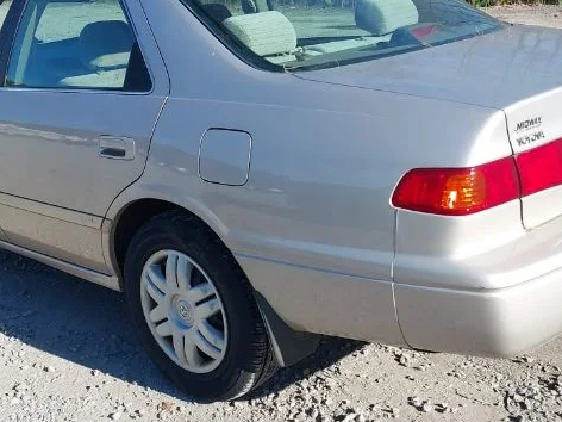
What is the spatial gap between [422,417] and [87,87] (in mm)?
1899

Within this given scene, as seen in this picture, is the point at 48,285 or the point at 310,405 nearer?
the point at 310,405

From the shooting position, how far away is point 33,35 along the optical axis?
13.4ft

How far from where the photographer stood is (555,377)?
11.3 ft

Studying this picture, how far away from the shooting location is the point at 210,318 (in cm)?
338

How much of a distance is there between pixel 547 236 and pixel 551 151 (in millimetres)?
266

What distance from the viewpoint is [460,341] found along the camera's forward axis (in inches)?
107

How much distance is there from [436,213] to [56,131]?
5.96ft

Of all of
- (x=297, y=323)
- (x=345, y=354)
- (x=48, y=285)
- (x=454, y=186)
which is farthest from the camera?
(x=48, y=285)

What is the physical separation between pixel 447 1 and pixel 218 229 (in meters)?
1.76

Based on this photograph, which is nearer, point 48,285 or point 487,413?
point 487,413

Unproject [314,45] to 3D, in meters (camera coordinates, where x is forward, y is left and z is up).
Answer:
(3.41, -0.13, 0.64)

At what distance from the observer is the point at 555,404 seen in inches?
128

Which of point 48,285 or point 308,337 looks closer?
point 308,337

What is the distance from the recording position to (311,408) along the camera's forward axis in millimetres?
3378

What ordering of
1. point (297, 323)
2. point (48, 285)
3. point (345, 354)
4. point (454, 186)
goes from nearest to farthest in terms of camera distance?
point (454, 186) → point (297, 323) → point (345, 354) → point (48, 285)

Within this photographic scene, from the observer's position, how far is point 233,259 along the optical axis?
10.5 ft

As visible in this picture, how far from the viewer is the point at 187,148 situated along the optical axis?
124 inches

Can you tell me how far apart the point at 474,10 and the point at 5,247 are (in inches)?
101

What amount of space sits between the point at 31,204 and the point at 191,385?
1.15 m

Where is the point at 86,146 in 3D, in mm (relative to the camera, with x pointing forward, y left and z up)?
(3571, 790, 263)

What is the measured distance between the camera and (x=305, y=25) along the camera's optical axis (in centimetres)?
353

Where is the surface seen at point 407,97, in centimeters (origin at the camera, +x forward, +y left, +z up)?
(278, -40, 36)
